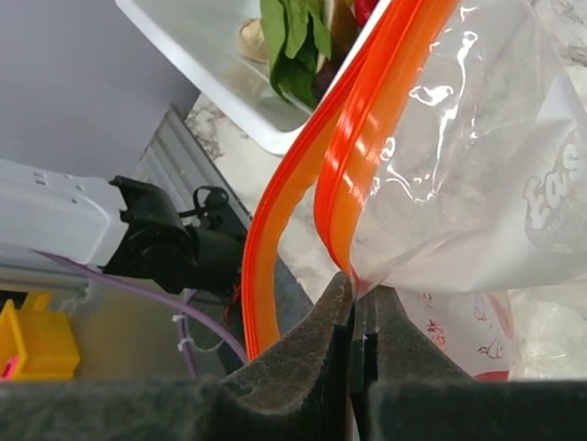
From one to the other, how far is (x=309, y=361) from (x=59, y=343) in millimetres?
823

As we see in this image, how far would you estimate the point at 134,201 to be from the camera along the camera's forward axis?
50.3 centimetres

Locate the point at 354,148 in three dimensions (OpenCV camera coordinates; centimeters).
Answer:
(1.4, -1.6, 12.2)

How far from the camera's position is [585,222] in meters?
0.139

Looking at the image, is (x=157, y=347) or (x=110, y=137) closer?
(x=157, y=347)

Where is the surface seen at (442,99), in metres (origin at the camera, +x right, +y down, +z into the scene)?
(0.035, -0.028, 0.123)

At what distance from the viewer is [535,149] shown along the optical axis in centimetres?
13.2

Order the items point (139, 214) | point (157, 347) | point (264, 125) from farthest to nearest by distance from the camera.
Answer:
point (157, 347) → point (139, 214) → point (264, 125)

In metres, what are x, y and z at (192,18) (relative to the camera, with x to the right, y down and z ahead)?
(-0.111, -0.227, 0.633)

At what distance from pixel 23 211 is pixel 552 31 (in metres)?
0.418

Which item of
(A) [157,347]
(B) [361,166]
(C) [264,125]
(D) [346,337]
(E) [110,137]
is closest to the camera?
(D) [346,337]

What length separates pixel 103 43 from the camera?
0.701 metres

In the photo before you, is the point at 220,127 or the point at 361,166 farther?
the point at 220,127

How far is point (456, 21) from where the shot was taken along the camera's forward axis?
0.120 meters

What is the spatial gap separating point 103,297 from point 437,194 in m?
0.756

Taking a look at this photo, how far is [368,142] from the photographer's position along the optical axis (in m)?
0.122

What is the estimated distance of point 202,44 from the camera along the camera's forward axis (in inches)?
23.39

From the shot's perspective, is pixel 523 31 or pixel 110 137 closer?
pixel 523 31

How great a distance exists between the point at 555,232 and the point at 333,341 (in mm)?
78

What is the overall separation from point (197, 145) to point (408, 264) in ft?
2.018

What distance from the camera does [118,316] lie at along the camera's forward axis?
0.772 meters

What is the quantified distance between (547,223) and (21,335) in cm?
79.6

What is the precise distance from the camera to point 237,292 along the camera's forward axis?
1.891 ft
